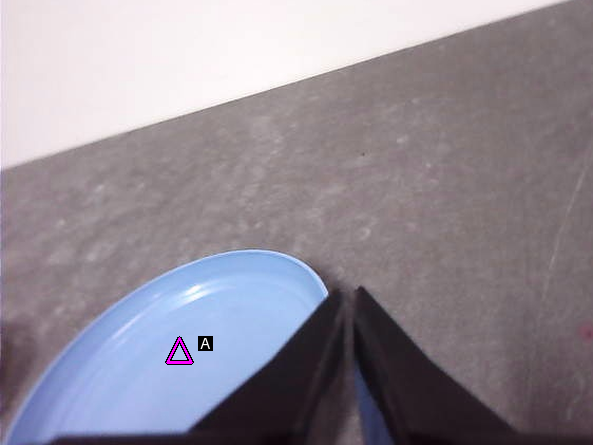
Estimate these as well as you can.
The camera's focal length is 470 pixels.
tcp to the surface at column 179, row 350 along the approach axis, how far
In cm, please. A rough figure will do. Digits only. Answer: 15
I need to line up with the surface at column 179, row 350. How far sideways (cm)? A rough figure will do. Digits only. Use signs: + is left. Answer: 11
